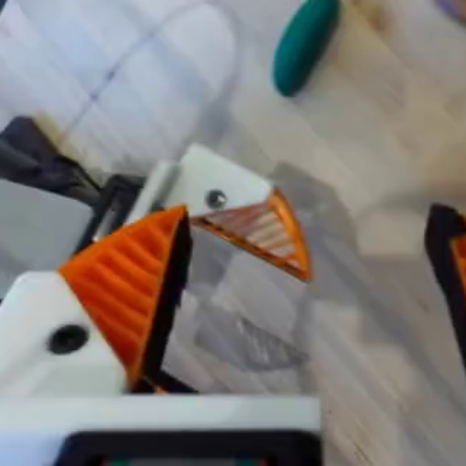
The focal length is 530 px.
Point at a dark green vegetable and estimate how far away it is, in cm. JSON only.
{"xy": [311, 26], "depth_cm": 42.2}
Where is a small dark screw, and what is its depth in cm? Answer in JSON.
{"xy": [70, 336], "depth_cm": 16.6}
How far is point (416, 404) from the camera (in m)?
0.45
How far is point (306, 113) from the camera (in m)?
0.46
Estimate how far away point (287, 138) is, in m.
0.46
